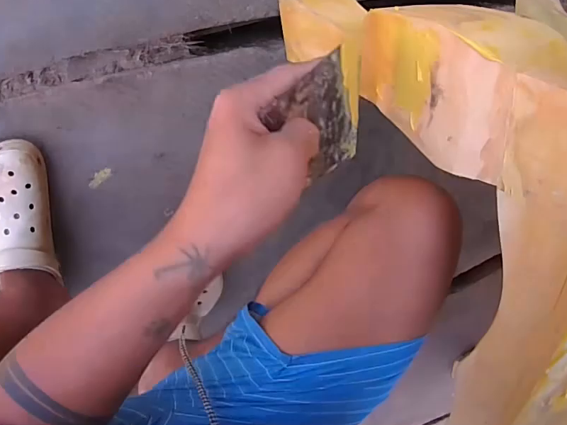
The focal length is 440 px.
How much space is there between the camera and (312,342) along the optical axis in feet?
1.264

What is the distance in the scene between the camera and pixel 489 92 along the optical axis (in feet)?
0.739

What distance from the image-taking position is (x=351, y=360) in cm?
38.8

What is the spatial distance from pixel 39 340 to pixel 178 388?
0.218 meters

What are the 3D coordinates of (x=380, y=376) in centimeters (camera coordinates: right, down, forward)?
(9.7, 16.6, 41.1)

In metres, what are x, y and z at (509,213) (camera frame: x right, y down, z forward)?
(0.142, 0.004, 0.249)

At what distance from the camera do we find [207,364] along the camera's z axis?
0.422m

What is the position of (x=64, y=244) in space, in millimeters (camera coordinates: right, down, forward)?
(-283, 48, 519)

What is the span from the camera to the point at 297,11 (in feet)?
1.433

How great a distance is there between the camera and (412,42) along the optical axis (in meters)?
0.257

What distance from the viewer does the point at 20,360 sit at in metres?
0.223

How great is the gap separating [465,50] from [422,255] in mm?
223

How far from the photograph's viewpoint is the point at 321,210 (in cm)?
66.1

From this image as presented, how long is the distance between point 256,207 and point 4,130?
14.96 inches

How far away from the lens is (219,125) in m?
0.225
